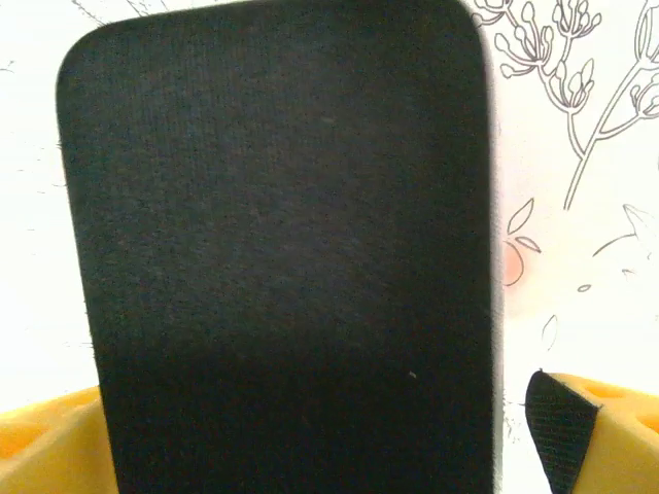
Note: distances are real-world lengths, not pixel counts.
Question: Can you measure pixel (x=622, y=148) to pixel (x=529, y=202)?
Answer: About 27 millimetres.

Question: Checking: how far is pixel (x=529, y=202) from my camera right now?
Answer: About 103 millimetres.

Question: I want to know how far pixel (x=562, y=55) is from the camera.
Answer: About 98 millimetres.

Question: Depth to pixel (x=603, y=388), please.
Answer: About 81 millimetres.

Question: Pixel (x=63, y=260): more than 50 millimetres from the lens or not? Reply YES or NO.
Answer: YES.

Question: Of pixel (x=13, y=196) and pixel (x=74, y=438), which has the smaller depth?
Answer: Pixel (x=74, y=438).

Question: Give me the depth of pixel (x=622, y=148).
Answer: About 101 millimetres.

